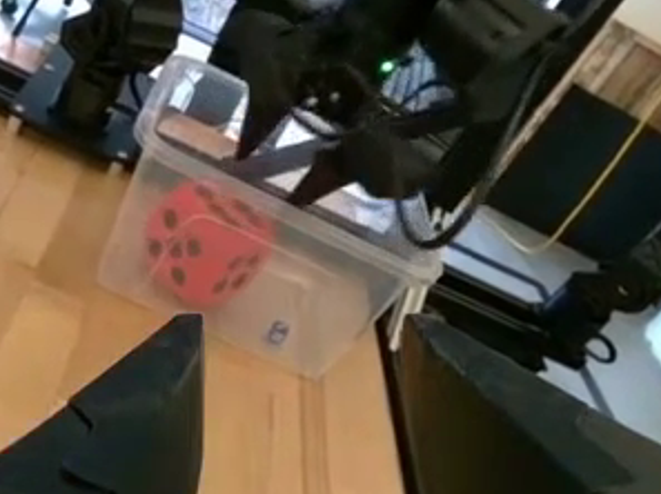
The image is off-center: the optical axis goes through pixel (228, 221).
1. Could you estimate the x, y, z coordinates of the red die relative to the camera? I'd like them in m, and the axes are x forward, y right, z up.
(0.551, -0.018, -0.008)
